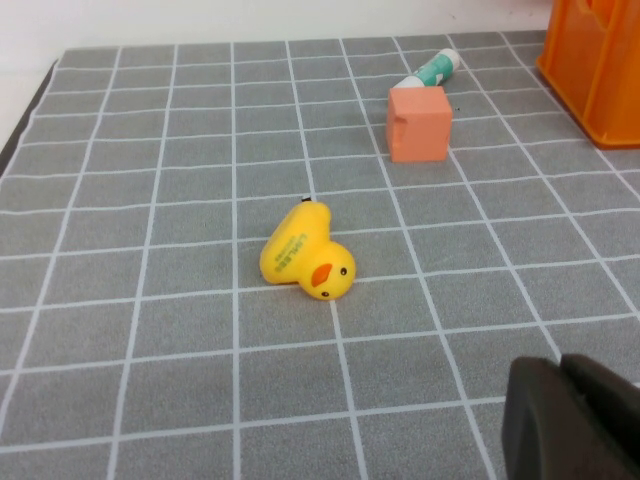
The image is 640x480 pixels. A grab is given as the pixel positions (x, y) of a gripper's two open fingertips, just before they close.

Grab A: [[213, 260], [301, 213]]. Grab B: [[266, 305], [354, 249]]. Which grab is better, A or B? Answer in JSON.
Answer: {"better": "B", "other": "misses"}

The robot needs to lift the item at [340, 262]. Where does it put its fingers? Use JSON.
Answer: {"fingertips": [[240, 275], [373, 271]]}

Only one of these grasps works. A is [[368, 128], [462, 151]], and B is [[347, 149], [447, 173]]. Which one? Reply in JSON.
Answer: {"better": "A", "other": "slips"}

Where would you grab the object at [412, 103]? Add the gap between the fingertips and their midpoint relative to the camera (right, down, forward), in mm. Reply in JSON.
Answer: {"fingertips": [[372, 137], [458, 136]], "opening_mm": 59, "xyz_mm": [68, -77, 416]}

